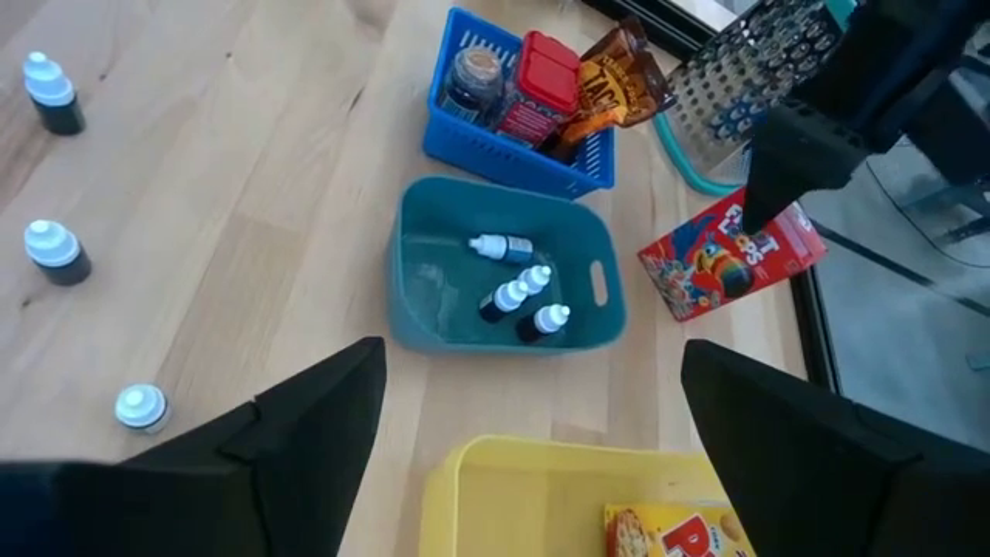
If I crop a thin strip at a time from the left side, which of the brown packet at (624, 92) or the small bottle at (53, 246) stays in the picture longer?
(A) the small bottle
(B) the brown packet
B

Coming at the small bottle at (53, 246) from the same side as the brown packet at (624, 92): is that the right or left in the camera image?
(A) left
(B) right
B

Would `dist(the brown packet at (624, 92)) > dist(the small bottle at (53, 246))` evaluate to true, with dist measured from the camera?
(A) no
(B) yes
B

